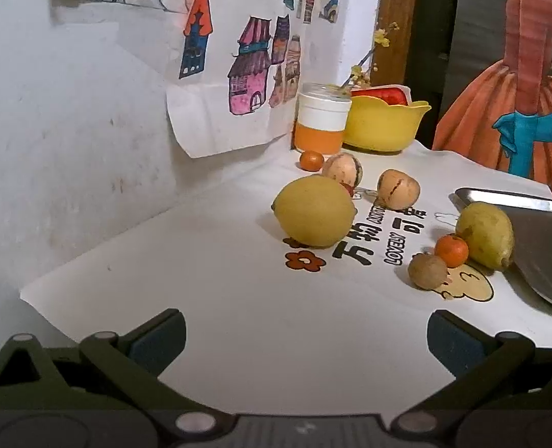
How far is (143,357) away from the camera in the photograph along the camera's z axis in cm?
10.3

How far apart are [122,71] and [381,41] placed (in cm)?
48.4

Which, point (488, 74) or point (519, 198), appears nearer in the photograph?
point (519, 198)

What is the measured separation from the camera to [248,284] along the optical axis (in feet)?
0.809

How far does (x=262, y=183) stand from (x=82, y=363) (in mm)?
365

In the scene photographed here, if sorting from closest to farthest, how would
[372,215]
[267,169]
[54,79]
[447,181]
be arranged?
[54,79] < [372,215] < [267,169] < [447,181]

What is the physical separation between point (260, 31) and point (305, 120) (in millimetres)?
204

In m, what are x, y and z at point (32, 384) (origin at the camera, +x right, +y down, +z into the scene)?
(-0.053, 0.034, 0.063)

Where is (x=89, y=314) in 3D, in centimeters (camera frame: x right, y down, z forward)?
(-10.7, 5.1, 19.3)

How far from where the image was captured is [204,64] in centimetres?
33.0

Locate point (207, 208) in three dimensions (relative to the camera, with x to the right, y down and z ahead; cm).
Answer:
(-6.4, -1.5, 35.2)

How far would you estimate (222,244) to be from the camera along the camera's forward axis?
0.290 metres

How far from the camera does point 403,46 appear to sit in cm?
72.0

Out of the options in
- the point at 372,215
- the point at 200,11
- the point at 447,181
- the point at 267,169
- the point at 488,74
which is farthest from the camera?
the point at 488,74

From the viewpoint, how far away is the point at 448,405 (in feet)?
0.201

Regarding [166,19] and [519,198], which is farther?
[519,198]

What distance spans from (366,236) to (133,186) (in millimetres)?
207

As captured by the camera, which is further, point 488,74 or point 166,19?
point 488,74

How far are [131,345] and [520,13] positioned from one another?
1.124m

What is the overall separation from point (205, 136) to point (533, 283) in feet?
1.059

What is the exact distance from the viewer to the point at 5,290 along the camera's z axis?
0.188 metres

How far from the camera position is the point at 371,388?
0.567ft

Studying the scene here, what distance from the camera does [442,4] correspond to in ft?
2.687
